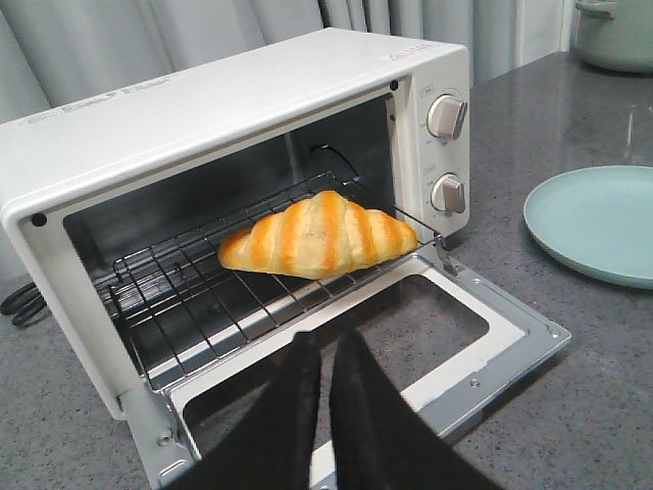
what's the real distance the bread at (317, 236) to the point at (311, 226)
1.0 cm
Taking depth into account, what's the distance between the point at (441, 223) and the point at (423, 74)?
14.6 cm
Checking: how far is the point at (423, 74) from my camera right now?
39.6 cm
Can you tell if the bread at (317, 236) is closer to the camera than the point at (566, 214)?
yes
